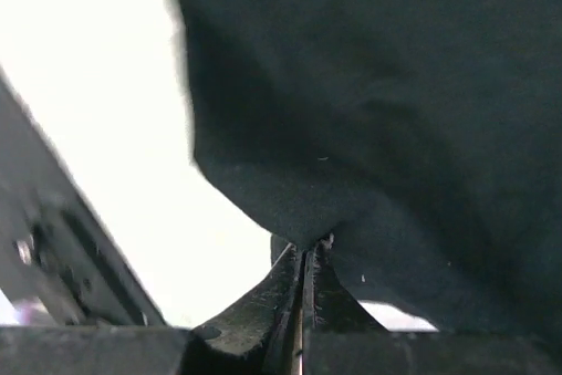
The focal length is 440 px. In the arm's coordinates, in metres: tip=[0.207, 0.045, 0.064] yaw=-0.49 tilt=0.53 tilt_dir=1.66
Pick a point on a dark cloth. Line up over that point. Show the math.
Dark cloth: at (439, 101)
Going straight down, the gripper lands at: (340, 203)
Offset right in the image ~ 0.035 m
Offset up in the image ~ 0.043 m
Image right, in the arm's axes = (cos(yaw), sin(yaw)) = (cos(-0.49), sin(-0.49)) = (0.882, -0.471)
Image up, in the arm's axes = (-sin(yaw), cos(yaw)) = (0.471, 0.882)
Move = offset right * image right + offset up * image up = 0.035 * (0.882, -0.471) + 0.043 * (0.471, 0.882) = (0.051, 0.021) m
New position = tip + move = (0.207, 0.045) + (0.051, 0.021) = (0.258, 0.066) m
Length of the move = sqrt(0.051**2 + 0.021**2) = 0.055 m
Already lined up (within 0.02 m)? 0.055 >= 0.02, so no
